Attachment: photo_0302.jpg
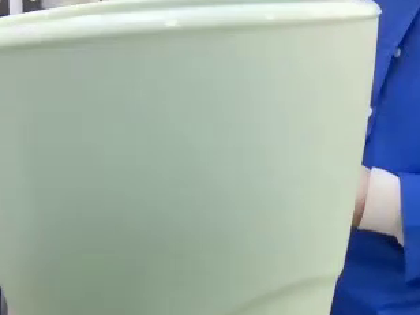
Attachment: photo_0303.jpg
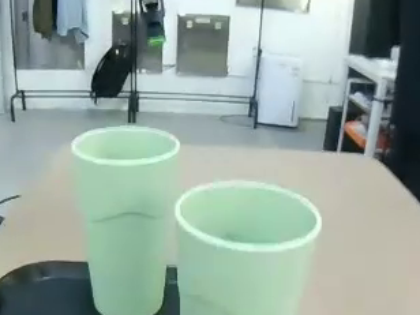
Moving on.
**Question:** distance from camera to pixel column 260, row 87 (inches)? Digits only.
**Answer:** 158.2

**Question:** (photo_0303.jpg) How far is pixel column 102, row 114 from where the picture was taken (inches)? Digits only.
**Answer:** 160.6

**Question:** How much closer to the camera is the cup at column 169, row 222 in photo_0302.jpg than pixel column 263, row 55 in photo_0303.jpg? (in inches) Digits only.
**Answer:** 153.0

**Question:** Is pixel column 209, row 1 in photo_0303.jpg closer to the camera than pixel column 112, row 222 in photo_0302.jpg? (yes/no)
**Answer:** No

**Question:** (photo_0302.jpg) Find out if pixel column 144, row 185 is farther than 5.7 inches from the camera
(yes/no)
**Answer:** No

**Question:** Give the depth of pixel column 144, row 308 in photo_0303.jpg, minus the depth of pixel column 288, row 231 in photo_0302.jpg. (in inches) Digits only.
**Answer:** 13.6

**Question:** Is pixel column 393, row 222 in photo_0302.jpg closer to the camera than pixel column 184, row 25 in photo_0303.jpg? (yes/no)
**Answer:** Yes

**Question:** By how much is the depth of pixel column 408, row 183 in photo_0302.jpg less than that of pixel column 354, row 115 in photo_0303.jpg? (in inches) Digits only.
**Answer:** 114.7

